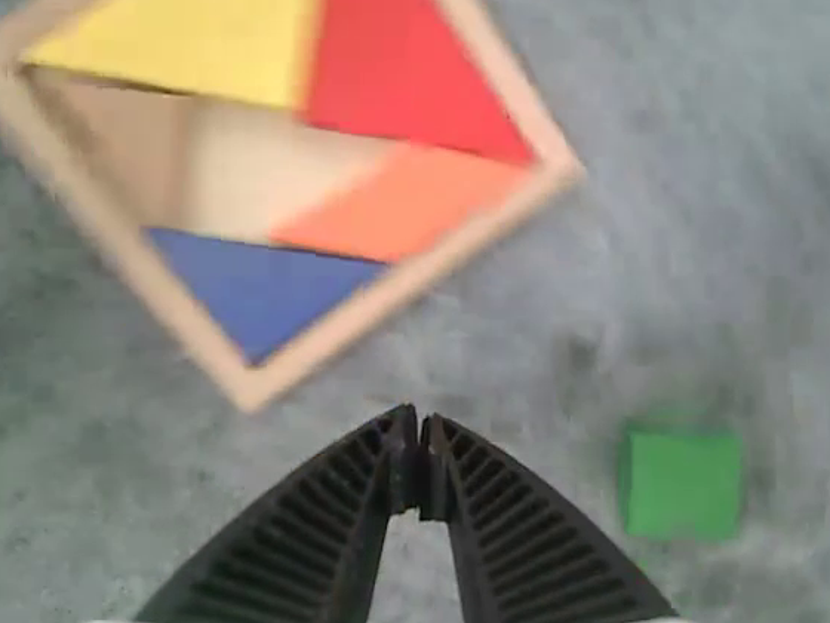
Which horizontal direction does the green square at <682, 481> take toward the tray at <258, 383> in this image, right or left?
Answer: Left
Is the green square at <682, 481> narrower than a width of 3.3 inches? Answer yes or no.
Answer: Yes
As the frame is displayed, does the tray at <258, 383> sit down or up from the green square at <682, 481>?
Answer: Up
